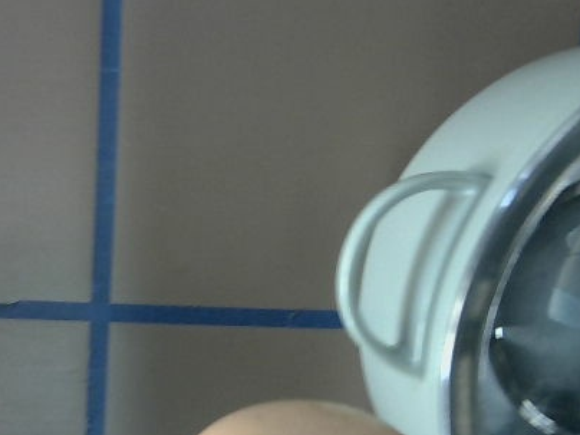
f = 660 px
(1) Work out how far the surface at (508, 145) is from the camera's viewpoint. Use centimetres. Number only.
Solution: 25.2
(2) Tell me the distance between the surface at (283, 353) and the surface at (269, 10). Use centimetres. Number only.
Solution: 17.2
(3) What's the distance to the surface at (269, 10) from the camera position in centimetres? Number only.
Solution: 32.5
